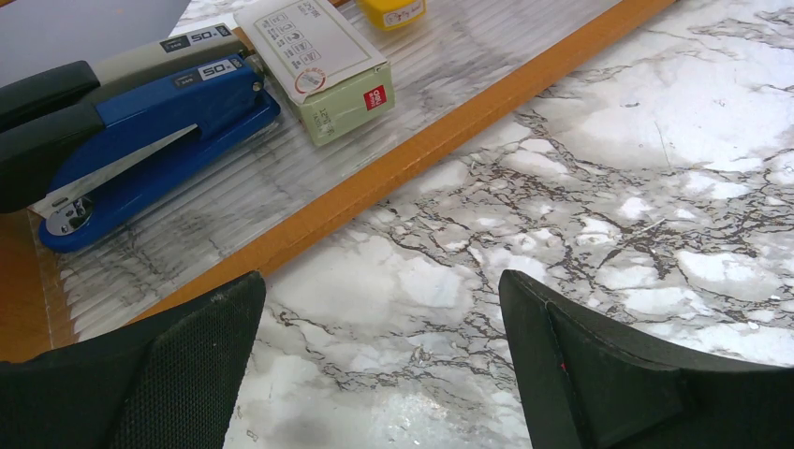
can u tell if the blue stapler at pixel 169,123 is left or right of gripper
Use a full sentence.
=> In the photo, the blue stapler at pixel 169,123 is found to the left of the gripper.
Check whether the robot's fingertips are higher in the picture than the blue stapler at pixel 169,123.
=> No.
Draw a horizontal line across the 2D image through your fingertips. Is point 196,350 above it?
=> No.
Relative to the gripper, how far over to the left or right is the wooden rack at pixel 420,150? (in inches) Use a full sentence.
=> Centering the tool tip on the wooden rack at pixel 420,150 calls for a sideways translation of 0.8 inches right.
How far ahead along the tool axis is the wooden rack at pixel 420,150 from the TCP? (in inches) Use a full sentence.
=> The along-axis distance from the fingertips to the wooden rack at pixel 420,150 works out to 3.7 inches.
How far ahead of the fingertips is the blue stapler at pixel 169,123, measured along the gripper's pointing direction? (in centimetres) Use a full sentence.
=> Only counting the approach direction, the blue stapler at pixel 169,123 is forward of the fingertip plane by 10.6 centimetres.
